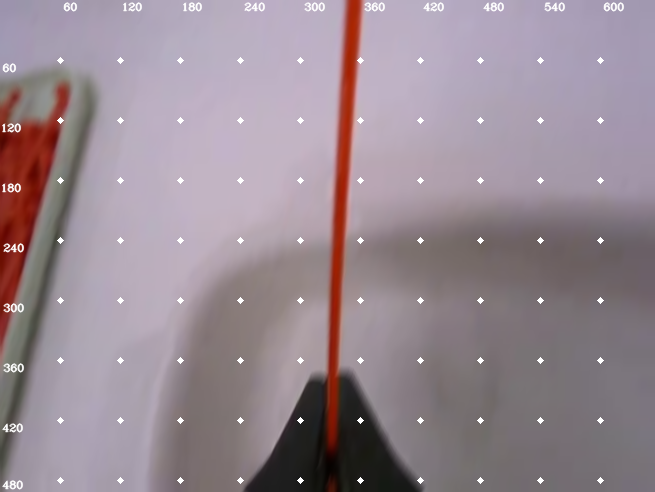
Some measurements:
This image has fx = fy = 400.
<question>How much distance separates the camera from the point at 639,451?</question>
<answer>11 cm</answer>
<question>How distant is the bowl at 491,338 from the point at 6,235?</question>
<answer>27 cm</answer>
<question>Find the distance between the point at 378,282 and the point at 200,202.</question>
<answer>11 cm</answer>
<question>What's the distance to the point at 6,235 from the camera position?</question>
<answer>24 cm</answer>
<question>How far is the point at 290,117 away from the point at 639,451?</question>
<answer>18 cm</answer>
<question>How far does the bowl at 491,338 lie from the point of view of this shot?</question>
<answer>14 cm</answer>
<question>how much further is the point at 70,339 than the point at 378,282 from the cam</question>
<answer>7 cm</answer>
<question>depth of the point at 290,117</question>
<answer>20 cm</answer>
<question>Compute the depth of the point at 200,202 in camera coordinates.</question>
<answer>21 cm</answer>
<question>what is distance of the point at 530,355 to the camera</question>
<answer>13 cm</answer>
